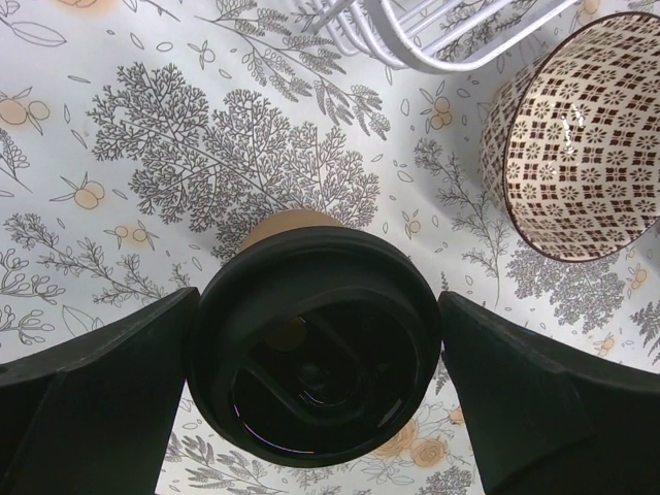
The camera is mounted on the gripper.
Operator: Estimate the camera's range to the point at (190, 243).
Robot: Roughly 22.0 centimeters
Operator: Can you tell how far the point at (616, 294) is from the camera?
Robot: Roughly 31.0 centimeters
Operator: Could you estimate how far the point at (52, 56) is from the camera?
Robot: Roughly 18.0 centimeters
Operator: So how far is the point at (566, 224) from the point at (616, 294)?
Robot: Roughly 12.6 centimeters
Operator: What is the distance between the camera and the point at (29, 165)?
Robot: Roughly 19.1 centimeters
